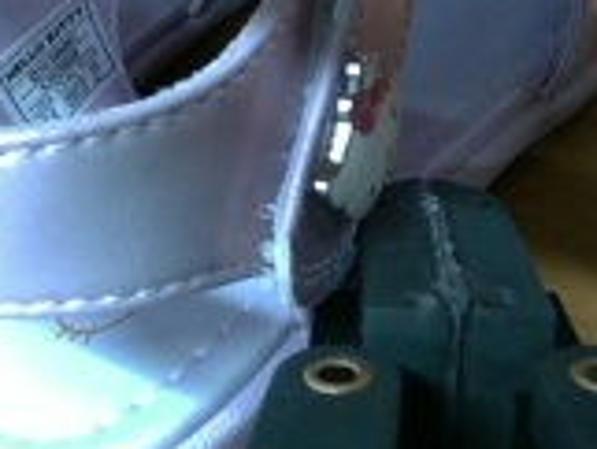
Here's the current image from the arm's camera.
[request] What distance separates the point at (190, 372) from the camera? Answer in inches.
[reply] 3.7 inches.
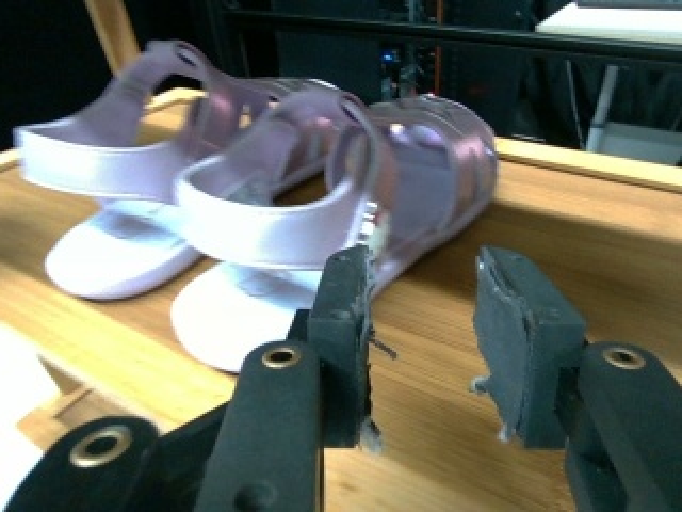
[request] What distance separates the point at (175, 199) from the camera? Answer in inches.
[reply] 6.9 inches.
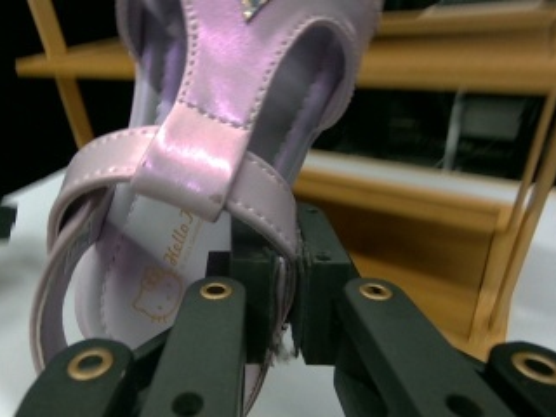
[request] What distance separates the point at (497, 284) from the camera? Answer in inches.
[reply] 12.2 inches.
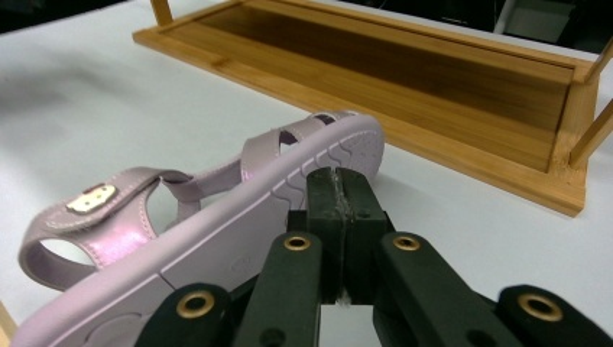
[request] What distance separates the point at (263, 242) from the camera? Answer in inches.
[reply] 4.7 inches.
